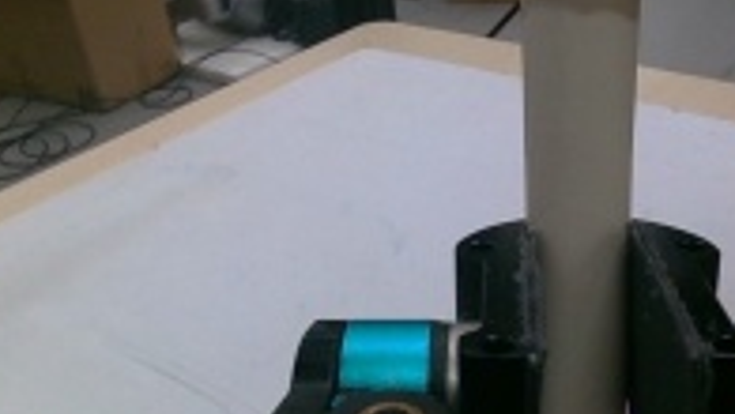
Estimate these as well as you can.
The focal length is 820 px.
I need to know which is nearer the camera, point [552, 171] or point [5, 163]. Return JSON. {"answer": "point [552, 171]"}
Which is closer to where the photo was taken from, point [725, 43] or point [476, 16]? Return JSON. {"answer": "point [725, 43]"}
Is point [288, 129] located more distant from the camera compared to point [623, 310]? Return JSON. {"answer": true}
Looking at this photo, what's the depth of point [676, 43] in feet? Return JSON. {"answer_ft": 7.5}
What's the as-the-crow-flies distance from point [288, 129] to point [552, 171] in feet? Return JSON. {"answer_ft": 1.5}
Q: distance between point [623, 310] and point [725, 43] in feet? Return JSON. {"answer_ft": 7.9}
